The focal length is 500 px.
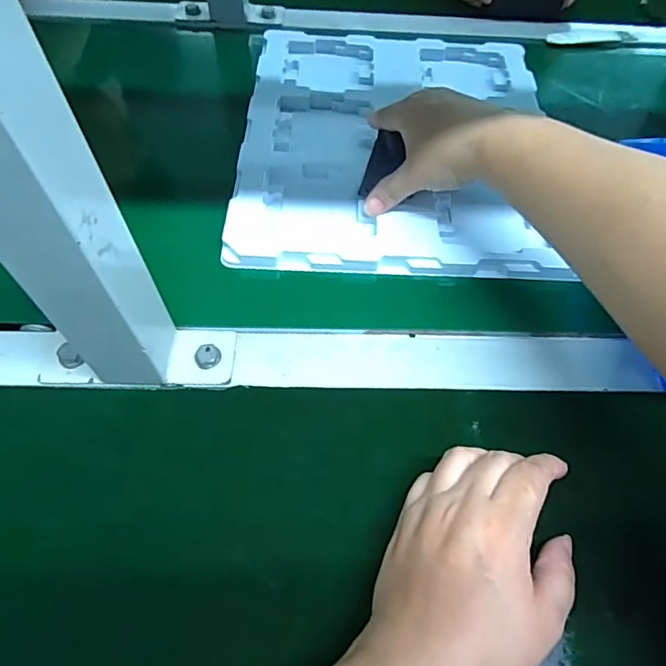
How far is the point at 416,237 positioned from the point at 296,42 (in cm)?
30.0

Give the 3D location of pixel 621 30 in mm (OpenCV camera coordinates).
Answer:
(350, -366, 585)

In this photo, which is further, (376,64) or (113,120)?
(113,120)

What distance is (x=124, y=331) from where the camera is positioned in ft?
0.874

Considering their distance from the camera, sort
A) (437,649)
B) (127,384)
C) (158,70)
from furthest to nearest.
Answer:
(158,70) > (127,384) > (437,649)

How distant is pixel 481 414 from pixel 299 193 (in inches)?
9.23

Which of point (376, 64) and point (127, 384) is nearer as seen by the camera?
point (127, 384)

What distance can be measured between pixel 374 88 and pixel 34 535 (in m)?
0.459

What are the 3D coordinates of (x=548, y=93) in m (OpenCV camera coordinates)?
(0.228, -0.252, 0.514)

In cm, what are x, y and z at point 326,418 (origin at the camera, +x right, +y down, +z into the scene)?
(-0.3, 5.4, 31.2)

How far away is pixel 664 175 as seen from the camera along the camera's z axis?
0.213 metres

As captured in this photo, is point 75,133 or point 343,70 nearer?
point 75,133

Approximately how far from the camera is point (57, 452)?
30.2 centimetres

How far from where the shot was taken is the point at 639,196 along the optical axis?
8.41 inches

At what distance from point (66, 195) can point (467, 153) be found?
0.228 metres

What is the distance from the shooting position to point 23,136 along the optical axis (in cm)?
17.6

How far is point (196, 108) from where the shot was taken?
1.176 meters

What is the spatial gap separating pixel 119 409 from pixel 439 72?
1.487 feet

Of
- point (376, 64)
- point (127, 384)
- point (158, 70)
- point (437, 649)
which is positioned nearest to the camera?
point (437, 649)

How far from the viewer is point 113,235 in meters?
0.241

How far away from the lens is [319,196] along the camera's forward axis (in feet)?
1.369

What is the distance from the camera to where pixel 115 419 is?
31.2 cm

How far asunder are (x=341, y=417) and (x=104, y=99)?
3.360 feet
